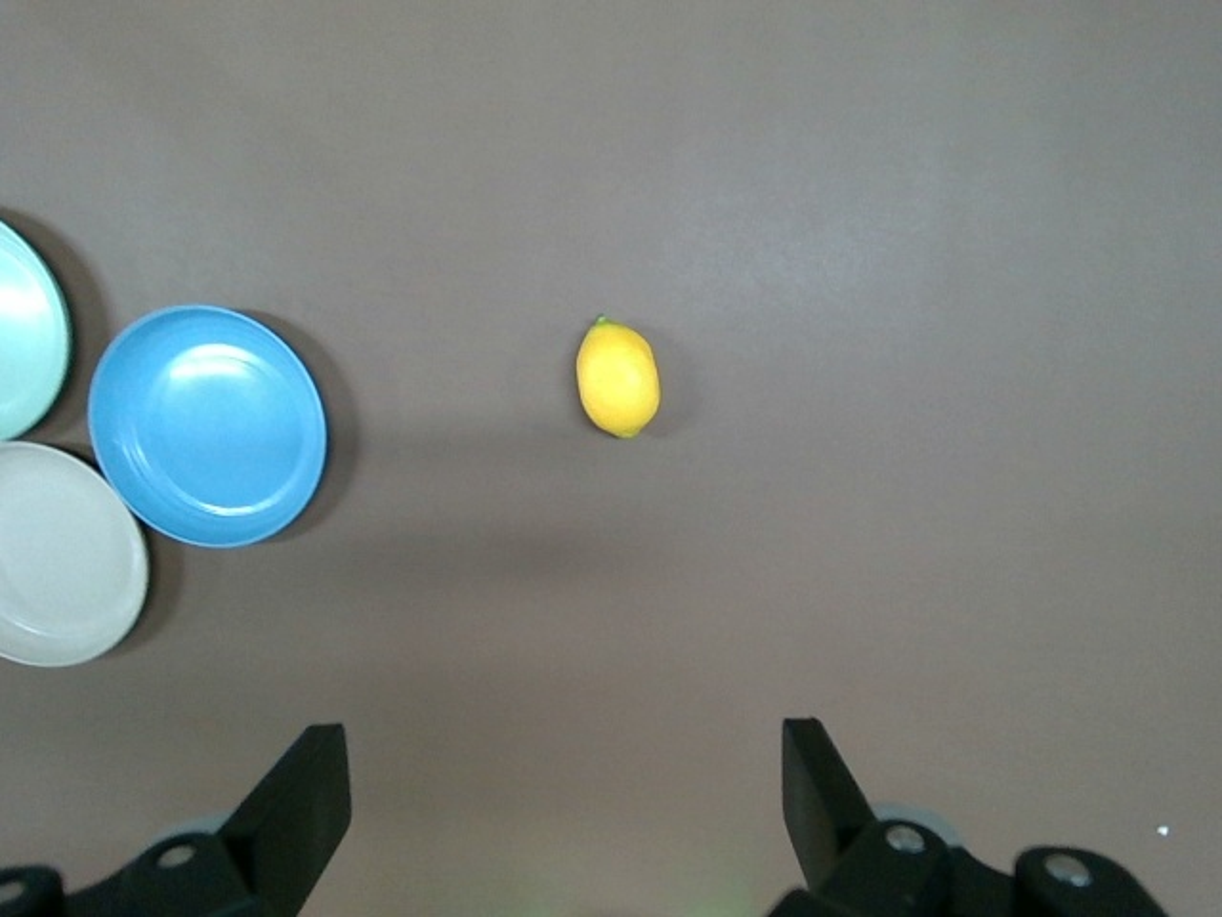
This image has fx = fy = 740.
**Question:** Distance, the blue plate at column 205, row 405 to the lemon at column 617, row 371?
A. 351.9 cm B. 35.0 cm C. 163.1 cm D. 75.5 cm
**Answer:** B

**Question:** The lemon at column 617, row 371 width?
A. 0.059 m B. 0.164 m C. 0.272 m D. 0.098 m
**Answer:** A

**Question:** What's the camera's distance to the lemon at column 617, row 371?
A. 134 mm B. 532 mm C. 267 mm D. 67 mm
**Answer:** B

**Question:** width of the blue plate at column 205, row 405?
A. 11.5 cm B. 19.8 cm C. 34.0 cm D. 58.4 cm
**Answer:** B

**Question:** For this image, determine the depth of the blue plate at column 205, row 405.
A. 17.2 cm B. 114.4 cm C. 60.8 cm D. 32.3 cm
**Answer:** C

